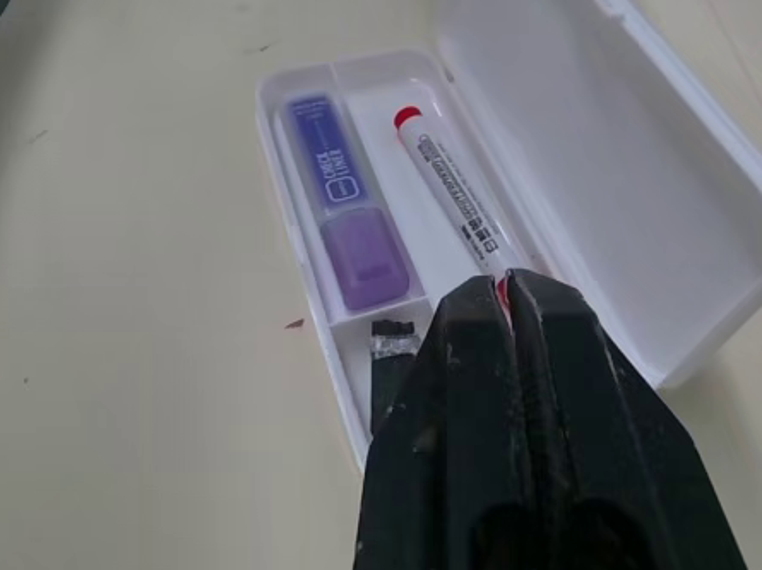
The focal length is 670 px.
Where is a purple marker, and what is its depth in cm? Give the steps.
Position in the image: (357, 230)
Edge pixels: (316, 210), (371, 191)
Span in the image = sqrt((371 - 316)**2 + (210 - 191)**2) = 58 px
Real span ~ 2.5 cm
Depth = focal length * real span / span in the image = 670 * 2.5 / 58 = 28.9 cm
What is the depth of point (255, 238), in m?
0.277
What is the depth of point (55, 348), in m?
0.242
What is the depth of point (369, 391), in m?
0.238
